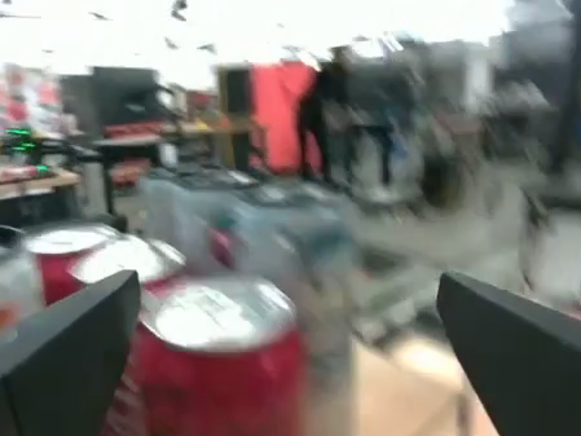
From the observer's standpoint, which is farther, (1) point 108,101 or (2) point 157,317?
(1) point 108,101

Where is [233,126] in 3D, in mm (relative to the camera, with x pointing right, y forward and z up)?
(-586, 4219, 932)

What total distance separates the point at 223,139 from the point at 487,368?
4.25 metres

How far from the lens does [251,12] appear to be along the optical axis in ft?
14.75

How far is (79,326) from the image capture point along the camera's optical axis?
0.237ft

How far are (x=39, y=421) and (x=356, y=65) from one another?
168.22 inches

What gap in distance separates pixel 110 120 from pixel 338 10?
2.86 m

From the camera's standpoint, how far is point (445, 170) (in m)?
4.00

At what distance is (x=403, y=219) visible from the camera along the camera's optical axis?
392.5 cm

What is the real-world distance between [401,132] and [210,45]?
2.24 m

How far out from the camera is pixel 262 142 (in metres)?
4.47

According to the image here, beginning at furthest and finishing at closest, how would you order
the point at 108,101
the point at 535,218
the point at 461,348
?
the point at 108,101 > the point at 535,218 > the point at 461,348

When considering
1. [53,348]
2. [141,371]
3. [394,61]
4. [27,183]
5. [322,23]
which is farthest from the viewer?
[322,23]

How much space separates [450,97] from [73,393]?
4517 mm

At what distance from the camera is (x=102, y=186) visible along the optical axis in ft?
10.05

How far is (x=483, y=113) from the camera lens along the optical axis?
164.91 inches

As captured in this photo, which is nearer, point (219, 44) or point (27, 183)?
point (27, 183)

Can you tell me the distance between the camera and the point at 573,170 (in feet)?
3.10

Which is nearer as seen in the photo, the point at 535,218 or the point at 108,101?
the point at 535,218

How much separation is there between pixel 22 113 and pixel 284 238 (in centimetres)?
432.3

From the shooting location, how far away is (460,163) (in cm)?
408.3

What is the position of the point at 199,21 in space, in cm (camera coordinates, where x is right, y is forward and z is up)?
(-97.8, 440.8, 211.5)

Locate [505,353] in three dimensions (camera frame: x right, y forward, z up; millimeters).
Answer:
(42, 86, -27)
